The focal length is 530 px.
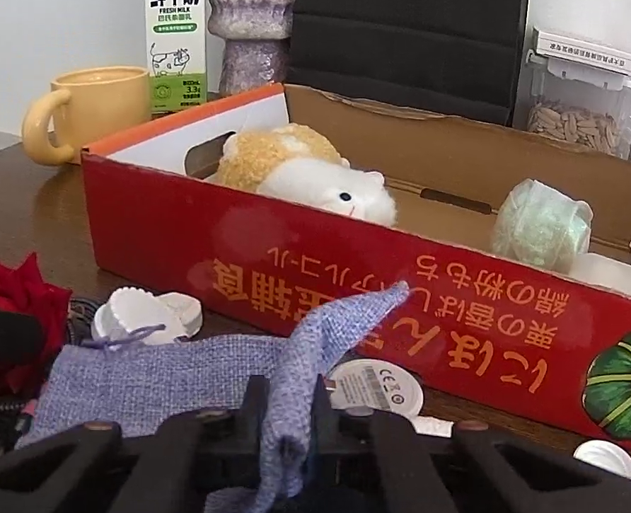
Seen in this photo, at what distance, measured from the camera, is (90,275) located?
0.281 meters

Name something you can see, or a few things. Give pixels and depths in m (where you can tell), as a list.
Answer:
- red cardboard box (353,284)
- purple cloth pouch (170,383)
- red rose (22,298): 0.187 m

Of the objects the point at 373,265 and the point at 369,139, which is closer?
the point at 373,265

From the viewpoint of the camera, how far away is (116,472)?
0.076m

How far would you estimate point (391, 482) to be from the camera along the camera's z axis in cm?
7.0

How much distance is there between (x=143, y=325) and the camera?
0.653 feet

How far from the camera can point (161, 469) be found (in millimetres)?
71

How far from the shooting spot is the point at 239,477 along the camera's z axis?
8.8 centimetres

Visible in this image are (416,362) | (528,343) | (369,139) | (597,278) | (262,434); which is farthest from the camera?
(369,139)

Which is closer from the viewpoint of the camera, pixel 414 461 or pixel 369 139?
pixel 414 461

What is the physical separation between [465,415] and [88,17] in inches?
36.20

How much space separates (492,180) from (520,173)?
23 mm

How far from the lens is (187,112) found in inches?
12.81

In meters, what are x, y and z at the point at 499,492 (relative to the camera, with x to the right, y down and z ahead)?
(0.026, 0.033, 0.066)

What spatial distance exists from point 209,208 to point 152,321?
0.182ft

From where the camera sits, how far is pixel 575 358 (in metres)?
0.182

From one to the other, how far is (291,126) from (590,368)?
0.845 feet

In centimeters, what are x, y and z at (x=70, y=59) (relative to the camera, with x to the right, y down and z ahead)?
(-46.1, -37.9, 87.5)
